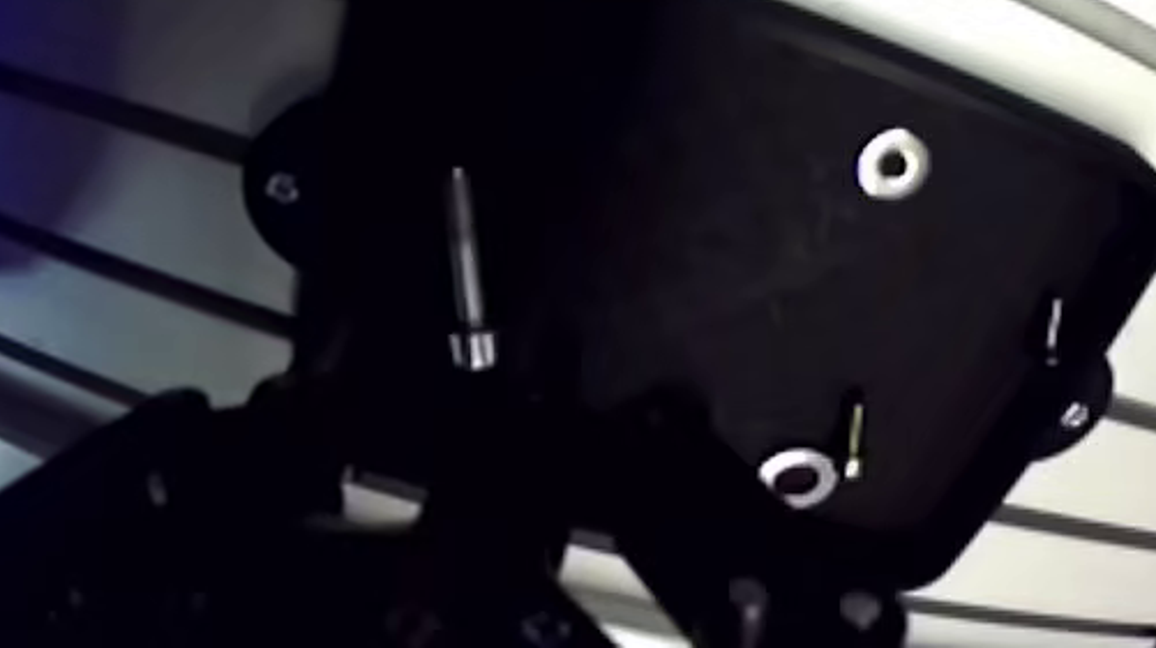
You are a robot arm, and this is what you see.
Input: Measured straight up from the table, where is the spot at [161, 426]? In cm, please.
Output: Its height is 10.3 cm.
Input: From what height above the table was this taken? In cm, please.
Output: The camera is at 19.1 cm.
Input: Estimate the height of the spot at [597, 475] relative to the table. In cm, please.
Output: Its height is 9.5 cm.
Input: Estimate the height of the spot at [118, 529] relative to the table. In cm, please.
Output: Its height is 12.2 cm.
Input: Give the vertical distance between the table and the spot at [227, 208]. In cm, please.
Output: Its height is 0.0 cm.
